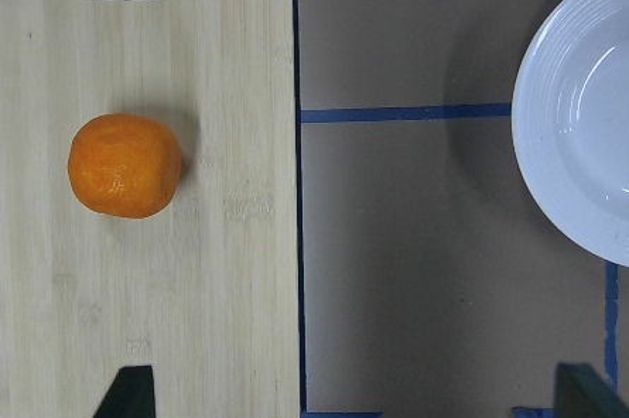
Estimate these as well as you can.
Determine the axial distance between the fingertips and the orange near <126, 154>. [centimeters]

27.1

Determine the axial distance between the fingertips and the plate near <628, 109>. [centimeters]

33.6

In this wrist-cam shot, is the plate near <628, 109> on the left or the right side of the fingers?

right

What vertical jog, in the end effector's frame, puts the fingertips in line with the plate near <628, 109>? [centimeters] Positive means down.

-4.8

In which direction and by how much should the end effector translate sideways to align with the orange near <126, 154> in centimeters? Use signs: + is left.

+12.6

